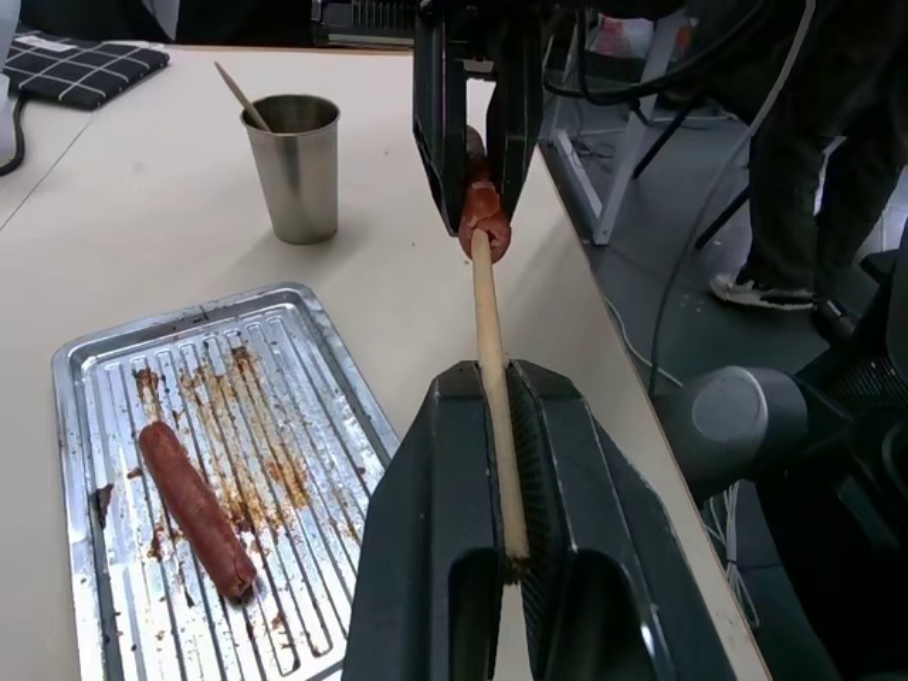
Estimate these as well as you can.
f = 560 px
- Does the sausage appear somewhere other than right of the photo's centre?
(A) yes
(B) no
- (A) yes
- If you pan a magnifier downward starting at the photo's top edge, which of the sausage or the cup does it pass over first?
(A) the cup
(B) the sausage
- (A) the cup
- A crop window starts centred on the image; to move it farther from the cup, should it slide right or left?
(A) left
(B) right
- (B) right
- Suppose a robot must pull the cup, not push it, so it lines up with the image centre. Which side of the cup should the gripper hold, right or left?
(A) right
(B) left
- (A) right
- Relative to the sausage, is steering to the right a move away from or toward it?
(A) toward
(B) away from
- (B) away from
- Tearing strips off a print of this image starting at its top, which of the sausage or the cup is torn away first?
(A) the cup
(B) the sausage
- (A) the cup
